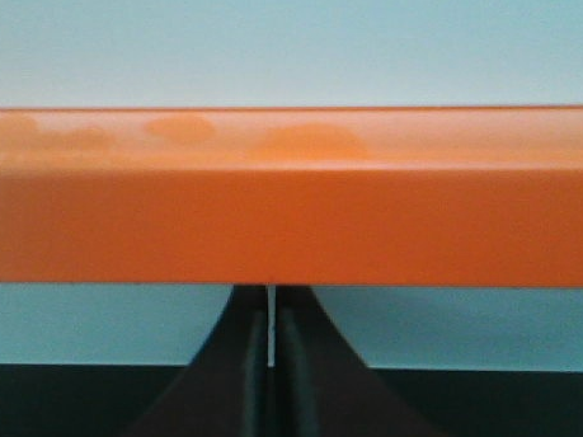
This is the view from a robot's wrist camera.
Give me the range from the camera to the surface at (402, 107). The surface at (402, 107) sits about 9.2cm away.
Find the depth of the surface at (410, 228). Depth: 8.5cm.
Can you tell how much farther the camera is from the surface at (380, 302) than from the surface at (264, 348)? 5.4cm more distance.
In this picture, how far from the camera is the surface at (534, 130)? 8.7cm.
Compare the depth of the surface at (530, 386) and the surface at (37, 123). Which is farther? The surface at (530, 386) sits farther back.
Estimate, in the real 3D scene, the distance from the surface at (402, 107) to the surface at (380, 302). 7.3cm or so.
In three-dimensional space, how far apart are the surface at (264, 348) and the surface at (530, 386)? About 9.4cm.
